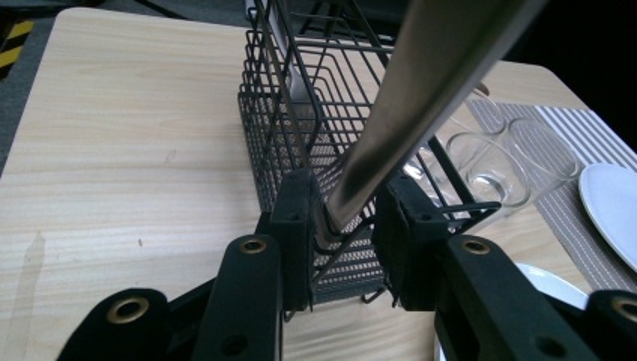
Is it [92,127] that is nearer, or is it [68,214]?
[68,214]

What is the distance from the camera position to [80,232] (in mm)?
224

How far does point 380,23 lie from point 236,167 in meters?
0.994

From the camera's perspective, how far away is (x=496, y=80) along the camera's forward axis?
1.786ft

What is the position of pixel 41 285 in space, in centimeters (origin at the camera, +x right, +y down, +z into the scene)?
(-17.1, 6.5, 20.0)

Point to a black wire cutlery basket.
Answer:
(301, 113)

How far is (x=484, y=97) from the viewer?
49.7 centimetres

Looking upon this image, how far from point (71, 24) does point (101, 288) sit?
29.7 centimetres

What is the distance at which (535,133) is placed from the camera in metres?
0.326

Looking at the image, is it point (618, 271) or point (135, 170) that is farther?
point (618, 271)

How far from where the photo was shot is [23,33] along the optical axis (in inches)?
45.00

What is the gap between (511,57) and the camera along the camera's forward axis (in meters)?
1.573

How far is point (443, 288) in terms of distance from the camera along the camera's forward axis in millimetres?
76

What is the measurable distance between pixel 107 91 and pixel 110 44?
7.5 centimetres

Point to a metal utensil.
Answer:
(419, 91)

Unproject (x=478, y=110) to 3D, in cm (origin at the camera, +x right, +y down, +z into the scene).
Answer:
(23.1, -10.1, 46.8)

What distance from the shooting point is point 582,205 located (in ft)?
1.322

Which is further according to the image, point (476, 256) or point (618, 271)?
point (618, 271)

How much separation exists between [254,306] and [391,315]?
222 mm
